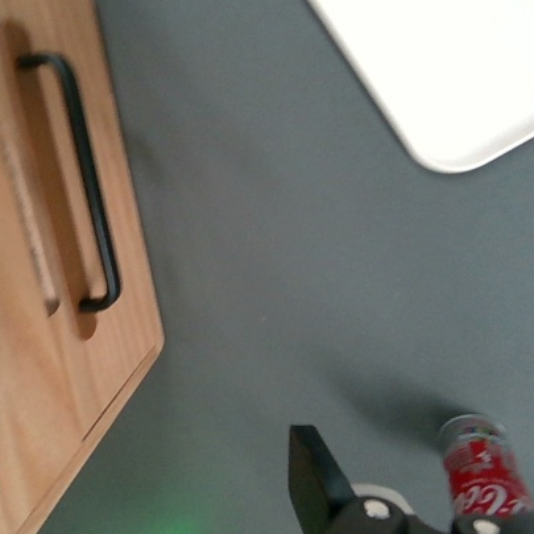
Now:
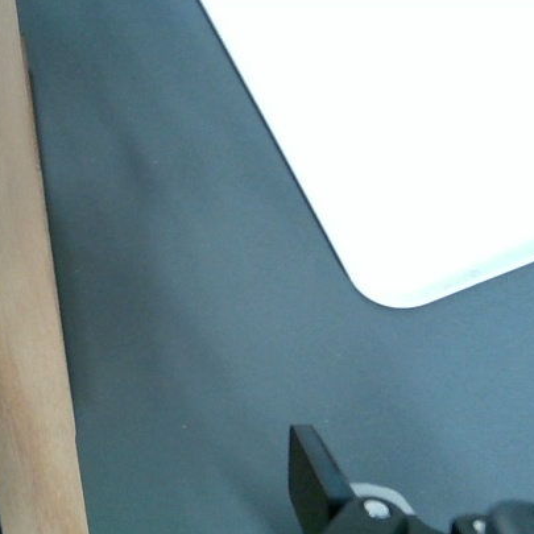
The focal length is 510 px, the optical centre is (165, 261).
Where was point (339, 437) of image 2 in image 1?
[411, 309]
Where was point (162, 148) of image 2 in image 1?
[223, 56]
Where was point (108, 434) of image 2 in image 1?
[193, 337]
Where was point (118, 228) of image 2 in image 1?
[187, 139]
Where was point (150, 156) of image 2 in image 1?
[212, 65]
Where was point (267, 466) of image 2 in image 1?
[344, 346]
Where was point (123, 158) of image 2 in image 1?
[187, 72]
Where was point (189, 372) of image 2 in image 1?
[264, 266]
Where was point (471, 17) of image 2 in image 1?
out of view
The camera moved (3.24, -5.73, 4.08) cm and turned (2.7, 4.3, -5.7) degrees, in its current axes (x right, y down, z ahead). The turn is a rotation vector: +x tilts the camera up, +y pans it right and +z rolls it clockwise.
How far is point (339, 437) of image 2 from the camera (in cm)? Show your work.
Match in image 1: (411, 309)
Lens distortion: small
Without the rotation = (411, 309) rotated by (-2.7, -4.3, 5.7) degrees = (360, 353)
Shift in y = 353 - 437 = -84 px
Pixels from centre = 353 - 261 = 92 px
Depth = (focal length · move down - pixels from centre · move ahead) / shift = (510 · (-5.73) - 92 · 4.08) / (-84) = (-2922.3 - 375.36) / (-84) = -3297.66 / (-84) = 39.3 cm
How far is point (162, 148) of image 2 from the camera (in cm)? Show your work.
Match in image 1: (223, 56)
Lens distortion: small
Without the rotation = (223, 56) rotated by (-2.7, -4.3, 5.7) degrees = (202, 89)
Shift in y = 89 - 148 = -59 px
Pixels from centre = 89 - 261 = -172 px
Depth = (focal length · move down - pixels from centre · move ahead) / shift = (510 · (-5.73) - (-172) · 4.08) / (-59) = (-2922.3 - (-701.76)) / (-59) = -2220.54 / (-59) = 37.6 cm
